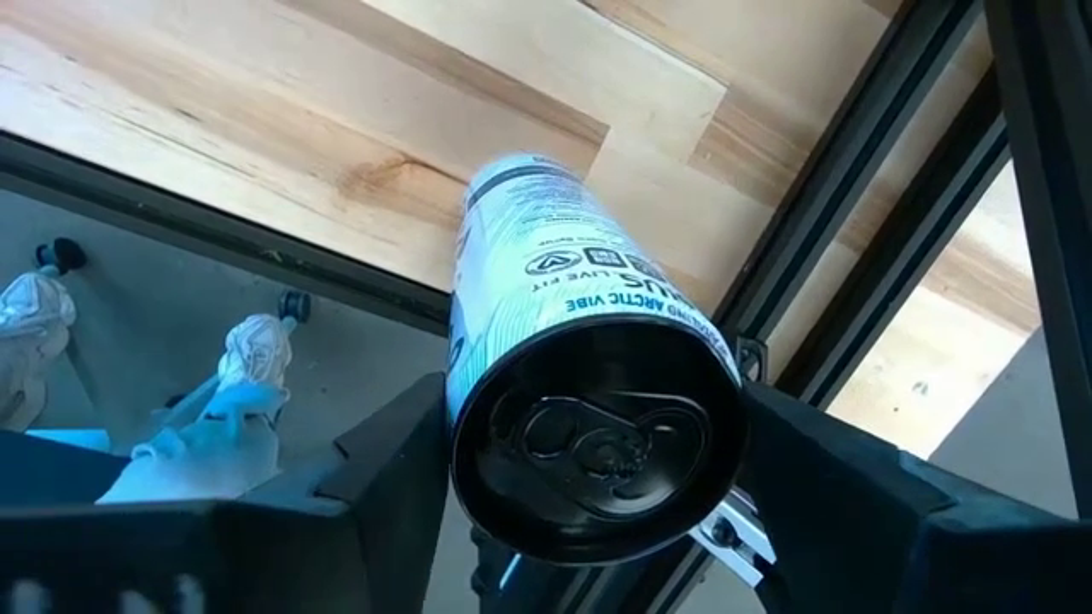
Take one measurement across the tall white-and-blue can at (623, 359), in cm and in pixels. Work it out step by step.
Real size ≈ 5.1 cm
Edge pixels: (449, 359), (732, 359)
Size in the image = 732 - 449 = 283 px
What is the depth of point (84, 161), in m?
0.209
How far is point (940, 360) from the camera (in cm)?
31.1
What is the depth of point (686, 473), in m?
0.100
